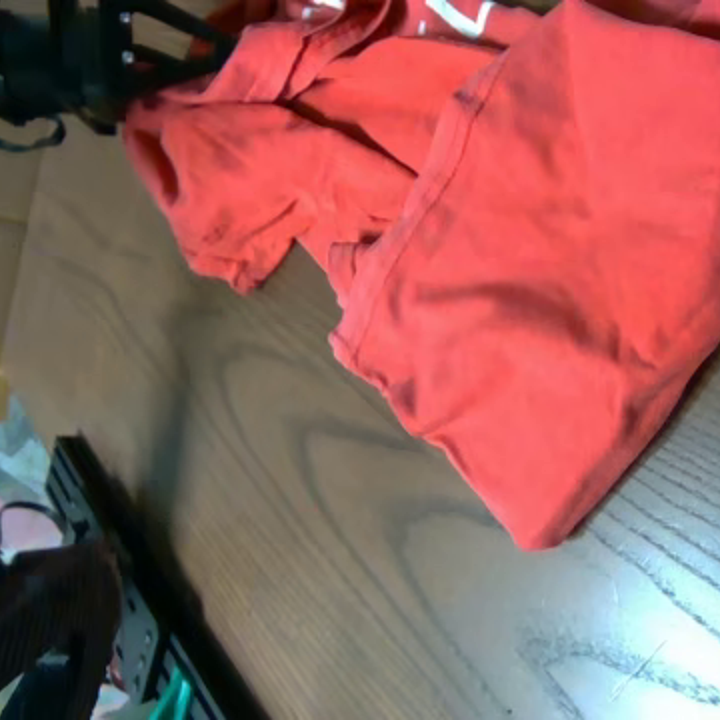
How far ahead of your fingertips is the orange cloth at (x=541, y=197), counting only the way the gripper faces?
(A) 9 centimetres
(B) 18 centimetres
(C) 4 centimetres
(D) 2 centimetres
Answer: (B)
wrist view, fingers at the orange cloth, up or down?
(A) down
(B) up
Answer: (B)
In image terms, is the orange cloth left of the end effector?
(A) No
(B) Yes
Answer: (A)
